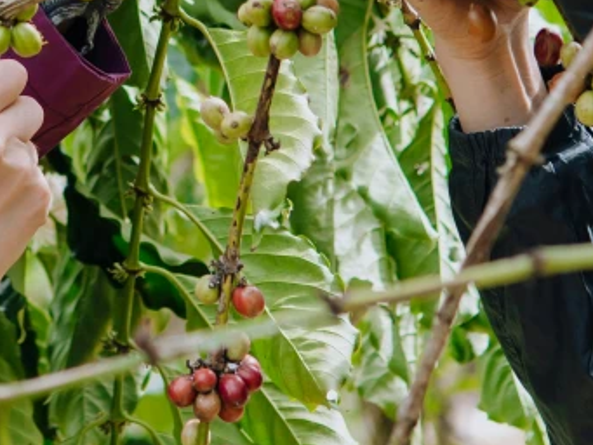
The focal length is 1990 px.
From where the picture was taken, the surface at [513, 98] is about 107.5 cm away.
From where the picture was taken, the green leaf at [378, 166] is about 126.6 cm away.
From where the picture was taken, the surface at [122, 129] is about 129.8 cm away.
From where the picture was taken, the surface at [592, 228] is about 108.6 cm away.
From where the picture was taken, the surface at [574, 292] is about 107.4 cm away.
